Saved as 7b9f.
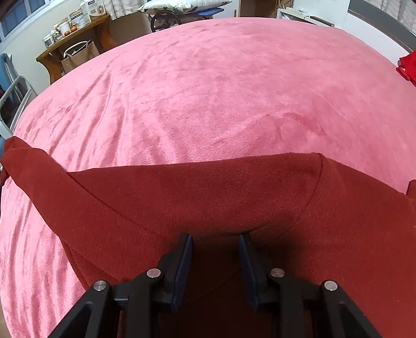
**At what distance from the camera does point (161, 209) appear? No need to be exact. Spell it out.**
One hundred eighteen millimetres

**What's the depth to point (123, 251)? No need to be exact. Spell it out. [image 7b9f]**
One hundred four millimetres

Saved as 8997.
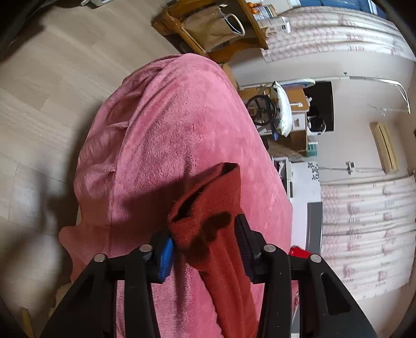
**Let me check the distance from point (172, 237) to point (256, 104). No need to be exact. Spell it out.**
One thousand eight millimetres

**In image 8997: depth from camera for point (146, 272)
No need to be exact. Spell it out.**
Sixty millimetres

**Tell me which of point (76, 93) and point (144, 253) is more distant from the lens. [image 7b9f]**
Point (76, 93)

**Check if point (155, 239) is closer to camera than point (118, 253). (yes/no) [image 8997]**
Yes

